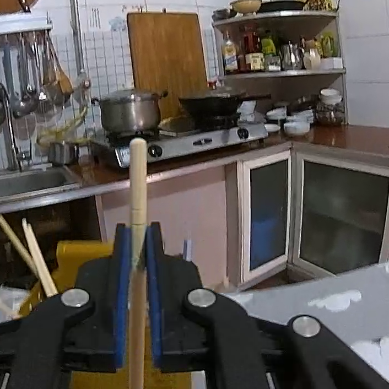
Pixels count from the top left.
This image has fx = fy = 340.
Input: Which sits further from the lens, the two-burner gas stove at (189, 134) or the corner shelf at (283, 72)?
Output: the corner shelf
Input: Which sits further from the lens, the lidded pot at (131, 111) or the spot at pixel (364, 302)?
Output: the lidded pot at (131, 111)
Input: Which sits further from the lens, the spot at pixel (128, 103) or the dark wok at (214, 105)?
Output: the dark wok at (214, 105)
